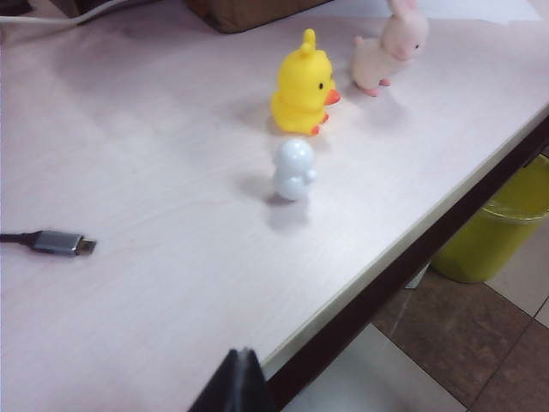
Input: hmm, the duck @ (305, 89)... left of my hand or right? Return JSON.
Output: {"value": "right"}
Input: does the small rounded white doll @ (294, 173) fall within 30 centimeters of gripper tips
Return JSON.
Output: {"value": true}
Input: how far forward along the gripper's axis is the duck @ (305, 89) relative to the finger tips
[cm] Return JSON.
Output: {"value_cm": 16.9}
